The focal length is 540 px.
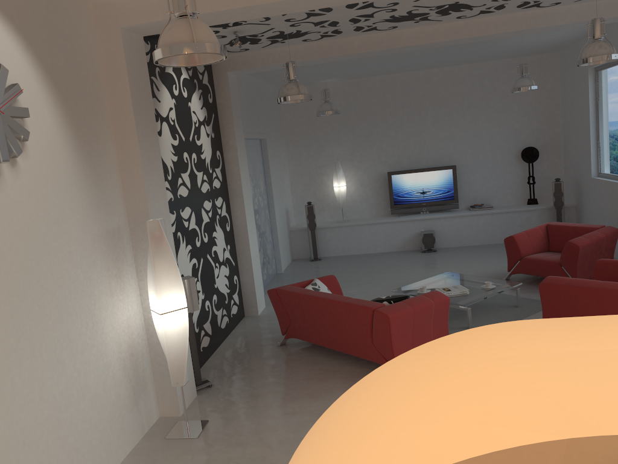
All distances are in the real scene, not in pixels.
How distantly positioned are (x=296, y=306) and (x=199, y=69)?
3.13 metres

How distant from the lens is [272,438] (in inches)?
164

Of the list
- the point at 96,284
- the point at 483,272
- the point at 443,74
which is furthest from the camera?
the point at 443,74

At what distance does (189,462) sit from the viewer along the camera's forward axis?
157 inches

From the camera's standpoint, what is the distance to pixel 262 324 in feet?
23.0

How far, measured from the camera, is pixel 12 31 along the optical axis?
3.30 meters

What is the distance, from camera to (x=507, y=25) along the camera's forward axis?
20.8 ft

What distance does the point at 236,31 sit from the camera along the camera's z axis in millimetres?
5653

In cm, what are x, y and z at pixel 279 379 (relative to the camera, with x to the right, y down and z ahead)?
(-29, 145, 526)

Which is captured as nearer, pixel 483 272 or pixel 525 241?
pixel 525 241

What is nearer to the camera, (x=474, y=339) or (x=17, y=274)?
(x=474, y=339)

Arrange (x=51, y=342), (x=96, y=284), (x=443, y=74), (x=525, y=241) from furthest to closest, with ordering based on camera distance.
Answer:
(x=443, y=74) → (x=525, y=241) → (x=96, y=284) → (x=51, y=342)

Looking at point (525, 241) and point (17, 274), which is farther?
point (525, 241)

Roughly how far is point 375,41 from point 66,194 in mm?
4374

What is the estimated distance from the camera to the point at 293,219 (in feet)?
37.4

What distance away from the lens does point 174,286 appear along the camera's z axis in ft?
13.8

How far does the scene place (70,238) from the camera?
369 centimetres

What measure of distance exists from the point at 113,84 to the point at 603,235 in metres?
6.16

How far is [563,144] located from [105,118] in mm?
9076

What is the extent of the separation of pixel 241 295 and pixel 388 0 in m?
4.20

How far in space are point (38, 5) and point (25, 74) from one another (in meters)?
0.55

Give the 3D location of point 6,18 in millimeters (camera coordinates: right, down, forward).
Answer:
(-1836, -1295, 3247)

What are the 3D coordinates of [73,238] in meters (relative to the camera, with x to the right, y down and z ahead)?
(-1.64, 0.04, 3.72)
